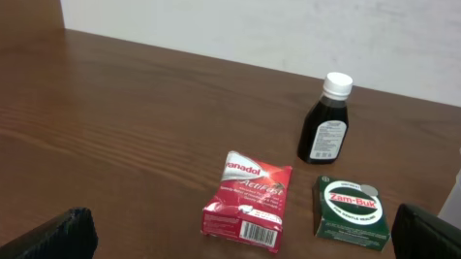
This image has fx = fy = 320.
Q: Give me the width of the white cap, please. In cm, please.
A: Close to 2.8 centimetres.
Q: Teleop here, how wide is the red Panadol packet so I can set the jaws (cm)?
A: Around 6.0 centimetres, I'd say.
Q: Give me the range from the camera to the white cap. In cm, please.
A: Close to 33.6 centimetres.
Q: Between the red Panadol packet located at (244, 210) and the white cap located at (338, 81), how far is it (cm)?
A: I get 16.9 centimetres.
